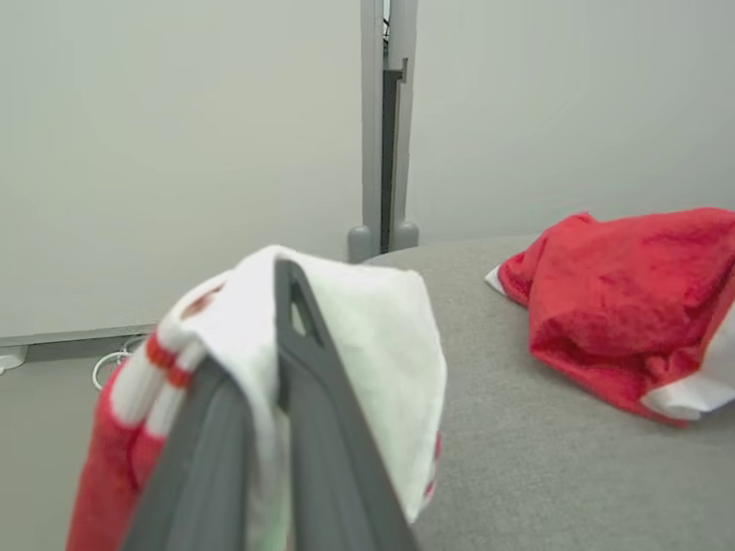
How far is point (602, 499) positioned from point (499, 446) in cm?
5.3

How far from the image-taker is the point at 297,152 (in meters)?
0.703

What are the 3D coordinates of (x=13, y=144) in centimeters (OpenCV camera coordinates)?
(-52.4, -19.4, 60.2)

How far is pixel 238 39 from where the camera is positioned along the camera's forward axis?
603mm

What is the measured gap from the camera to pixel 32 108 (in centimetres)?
58.3

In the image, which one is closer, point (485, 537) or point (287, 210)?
point (485, 537)

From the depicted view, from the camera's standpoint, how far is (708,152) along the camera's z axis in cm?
83.0

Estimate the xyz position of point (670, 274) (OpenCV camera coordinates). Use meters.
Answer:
(0.167, -0.001, 0.293)

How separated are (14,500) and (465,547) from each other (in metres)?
0.669

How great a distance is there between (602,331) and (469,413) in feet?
0.295

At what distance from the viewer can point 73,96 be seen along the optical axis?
58.8 cm

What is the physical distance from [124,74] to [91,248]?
293 mm

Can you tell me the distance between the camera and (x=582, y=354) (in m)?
0.320

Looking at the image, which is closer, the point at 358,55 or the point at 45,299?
the point at 358,55

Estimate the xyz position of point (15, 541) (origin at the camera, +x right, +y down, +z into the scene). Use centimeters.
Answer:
(-45.4, 35.3, 54.4)

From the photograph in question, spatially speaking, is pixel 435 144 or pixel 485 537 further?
pixel 435 144

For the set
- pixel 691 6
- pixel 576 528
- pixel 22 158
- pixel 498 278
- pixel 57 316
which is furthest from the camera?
pixel 57 316

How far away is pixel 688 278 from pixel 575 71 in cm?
53.1

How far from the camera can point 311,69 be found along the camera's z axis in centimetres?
64.5

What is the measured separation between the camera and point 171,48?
1.930 feet

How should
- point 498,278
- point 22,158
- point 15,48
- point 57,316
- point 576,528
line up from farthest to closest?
1. point 57,316
2. point 22,158
3. point 15,48
4. point 498,278
5. point 576,528

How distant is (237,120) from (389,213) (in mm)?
293

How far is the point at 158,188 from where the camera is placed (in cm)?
68.5
